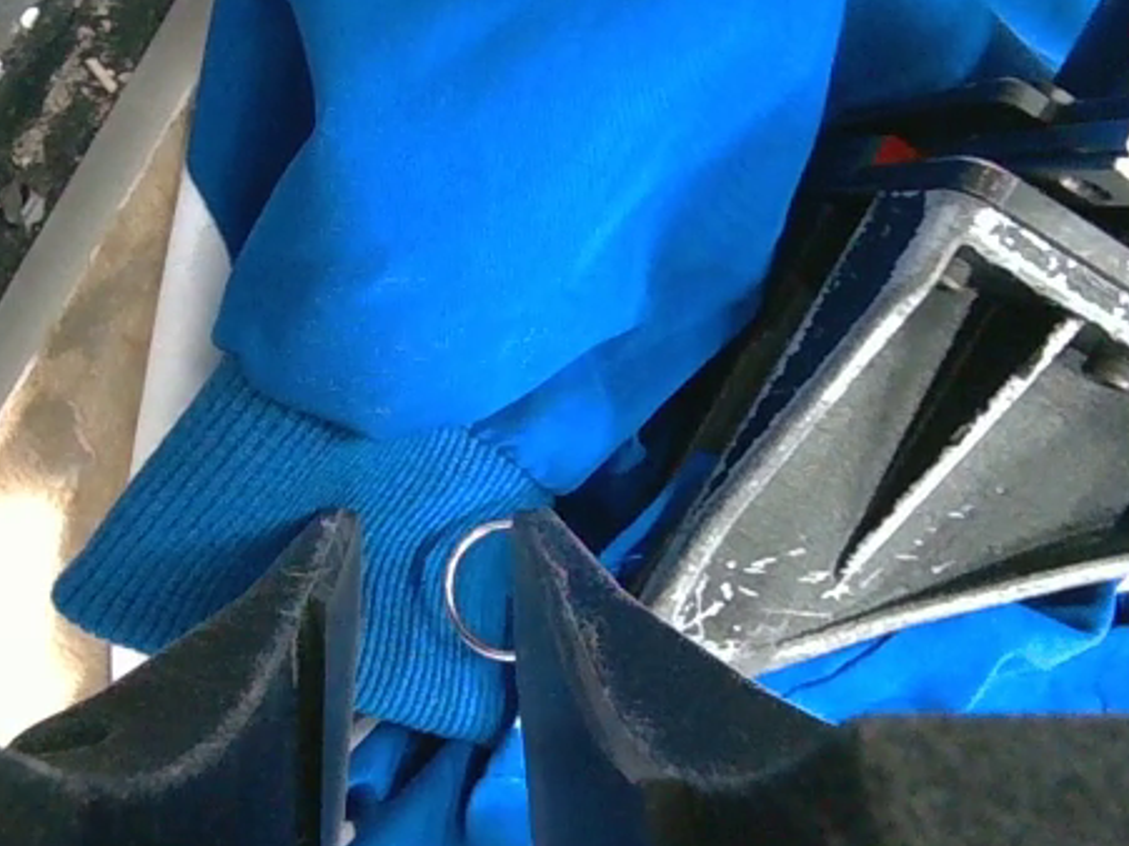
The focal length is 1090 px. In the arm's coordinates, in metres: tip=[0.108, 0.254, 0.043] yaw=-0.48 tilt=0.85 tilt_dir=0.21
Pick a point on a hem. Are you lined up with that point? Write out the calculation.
Hem: pixel (229, 524)
Spot straight below the gripper: (425, 522)
Gap right in the picture ≈ -0.027 m
Gap up in the picture ≈ 0.006 m
Picture right, in the arm's axes = (cos(yaw), sin(yaw)) = (cos(-0.48), sin(-0.48)) = (0.887, -0.462)
Picture up, in the arm's axes = (-sin(yaw), cos(yaw)) = (0.462, 0.887)
Move = gap right × picture right + gap up × picture up = -0.027 × (0.887, -0.462) + 0.006 × (0.462, 0.887) = (-0.021, 0.018) m
Target = tip + move = (0.108, 0.254) + (-0.021, 0.018) = (0.087, 0.272) m
Distance to move = √((-0.021)² + 0.018²) = 0.028 m
Lined up (within 0.02 m)? 0.028 ≥ 0.02, so no
